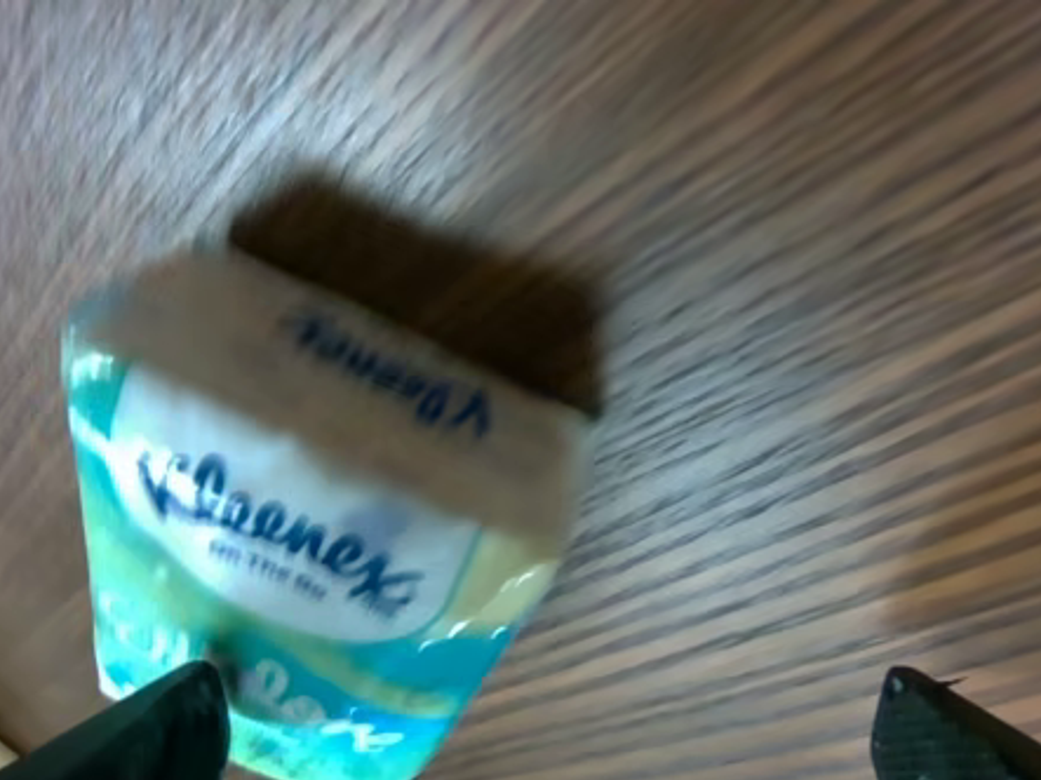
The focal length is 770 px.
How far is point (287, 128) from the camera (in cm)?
7.6
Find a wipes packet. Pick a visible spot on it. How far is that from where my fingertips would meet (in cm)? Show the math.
Where the fingertips would meet: pixel (548, 701), depth ≈ 9.5 cm
Wipes packet: pixel (330, 480), depth ≈ 6.8 cm
Forward = object depth - fingertip depth = 6.8 - 9.5 = -2.7 cm
Right of the fingertips ≈ -1.9 cm
Down from the fingertips ≈ -3.0 cm
Distance = √(forward² + right² + down²) = √((-2.7)² + (-1.9)² + (-3.0)²) = 4.5 cm
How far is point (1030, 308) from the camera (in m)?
0.067
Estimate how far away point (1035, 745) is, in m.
0.071
